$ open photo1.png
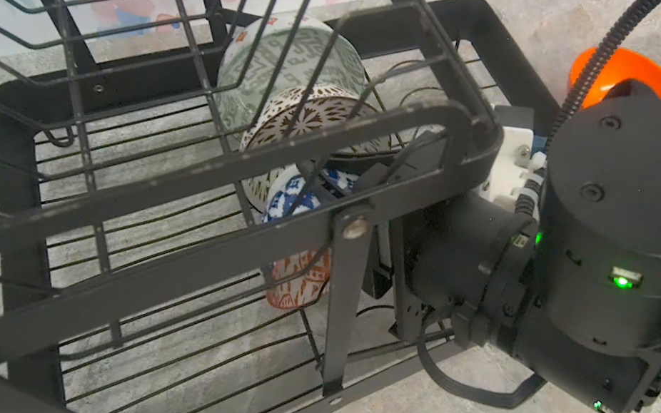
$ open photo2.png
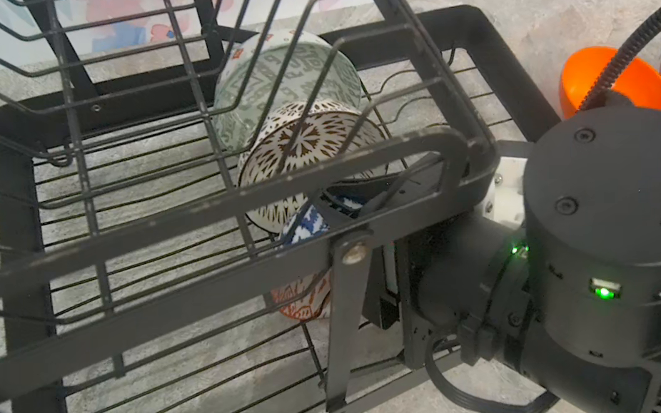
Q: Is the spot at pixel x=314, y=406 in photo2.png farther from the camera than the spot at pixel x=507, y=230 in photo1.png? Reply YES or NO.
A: YES.
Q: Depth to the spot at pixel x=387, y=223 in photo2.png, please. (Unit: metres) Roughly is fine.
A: Roughly 0.17 m.
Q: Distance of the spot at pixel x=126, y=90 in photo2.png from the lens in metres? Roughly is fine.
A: Roughly 0.41 m.
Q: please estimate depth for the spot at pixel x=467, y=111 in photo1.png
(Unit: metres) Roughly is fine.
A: Roughly 0.15 m.
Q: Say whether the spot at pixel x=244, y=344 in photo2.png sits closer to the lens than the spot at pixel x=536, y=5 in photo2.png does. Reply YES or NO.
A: YES.
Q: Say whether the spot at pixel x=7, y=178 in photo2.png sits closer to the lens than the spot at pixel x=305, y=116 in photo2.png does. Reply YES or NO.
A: NO.
